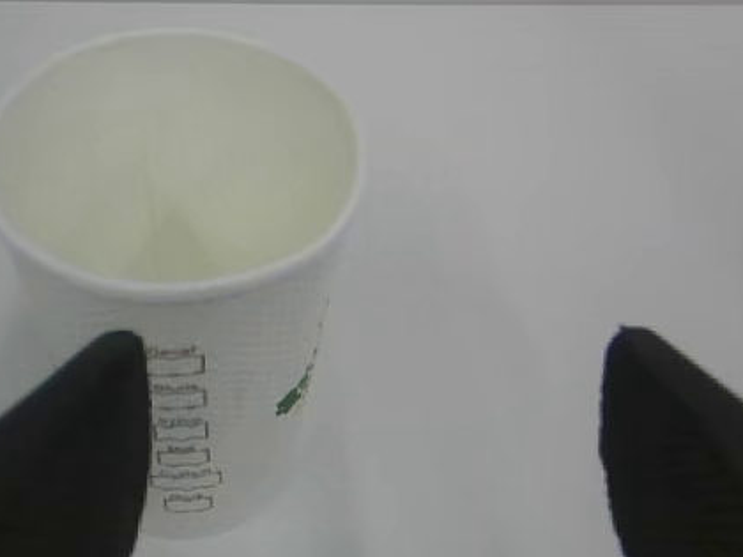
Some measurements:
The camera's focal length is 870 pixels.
Input: Tell me if the cup at (176, 264) is further right than the fingers. (Y/N)
Output: N
Input: What's the approach-axis offset to the cup at (176, 264) from the fingertips?
Output: about 13.1 centimeters
